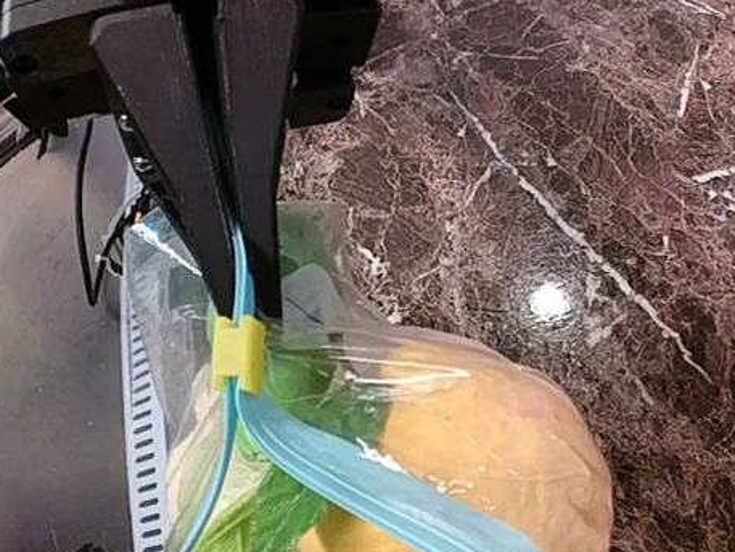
In this image, is point (291, 78) over 8 in away from the camera? Reply YES or NO.
Answer:
NO
How far is point (264, 478) from me, looking through this camera, in inches?
Answer:
approx. 4.0 in
Along the optical axis, what's the offset from point (623, 496) to point (103, 512), in inches?
Answer:
approx. 3.9 in
